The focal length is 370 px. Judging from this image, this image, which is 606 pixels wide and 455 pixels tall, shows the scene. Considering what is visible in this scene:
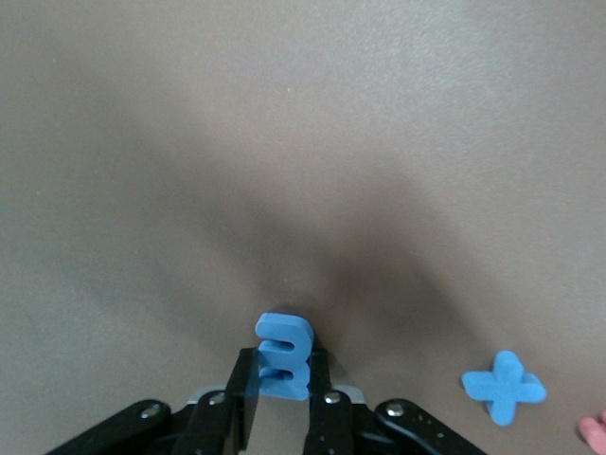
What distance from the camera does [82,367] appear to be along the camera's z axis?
17.8 centimetres

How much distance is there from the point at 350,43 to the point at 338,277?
86mm

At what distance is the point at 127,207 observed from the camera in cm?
15.3

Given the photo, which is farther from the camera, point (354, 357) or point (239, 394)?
point (354, 357)

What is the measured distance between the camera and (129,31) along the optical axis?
135 millimetres

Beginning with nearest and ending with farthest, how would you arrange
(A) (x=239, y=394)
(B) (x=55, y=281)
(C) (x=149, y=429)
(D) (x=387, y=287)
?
1. (C) (x=149, y=429)
2. (A) (x=239, y=394)
3. (D) (x=387, y=287)
4. (B) (x=55, y=281)

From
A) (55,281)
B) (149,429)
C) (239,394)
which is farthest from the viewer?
(55,281)

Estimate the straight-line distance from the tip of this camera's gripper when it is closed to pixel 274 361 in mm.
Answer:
16

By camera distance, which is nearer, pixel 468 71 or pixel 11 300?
pixel 468 71

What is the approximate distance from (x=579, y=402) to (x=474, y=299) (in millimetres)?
62

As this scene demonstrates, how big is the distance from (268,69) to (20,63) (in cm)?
10.0

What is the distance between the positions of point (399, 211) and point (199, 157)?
0.262 feet

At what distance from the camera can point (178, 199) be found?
0.15 m

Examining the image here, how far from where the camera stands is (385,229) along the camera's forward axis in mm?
141

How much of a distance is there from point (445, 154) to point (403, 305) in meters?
0.06

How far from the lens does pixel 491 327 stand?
14.5 centimetres

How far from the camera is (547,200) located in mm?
130

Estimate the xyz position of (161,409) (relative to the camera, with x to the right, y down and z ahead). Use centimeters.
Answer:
(-4.4, 5.4, 11.1)

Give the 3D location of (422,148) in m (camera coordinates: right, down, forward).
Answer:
(0.042, -0.030, 0.131)

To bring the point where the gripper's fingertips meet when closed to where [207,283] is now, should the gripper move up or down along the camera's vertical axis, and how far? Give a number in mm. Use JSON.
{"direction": "up", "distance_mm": 40}

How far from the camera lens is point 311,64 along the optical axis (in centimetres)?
12.9

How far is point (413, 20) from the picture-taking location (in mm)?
121

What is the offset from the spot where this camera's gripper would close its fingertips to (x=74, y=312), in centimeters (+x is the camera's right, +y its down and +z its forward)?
(-9.8, -2.5, 0.6)

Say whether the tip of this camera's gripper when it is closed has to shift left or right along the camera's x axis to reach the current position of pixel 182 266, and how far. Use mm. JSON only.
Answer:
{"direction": "left", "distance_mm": 42}

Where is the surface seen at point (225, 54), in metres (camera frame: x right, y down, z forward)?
(-0.029, -0.064, 0.132)

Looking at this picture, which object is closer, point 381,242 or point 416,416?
point 416,416

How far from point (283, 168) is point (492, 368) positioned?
11.7 cm
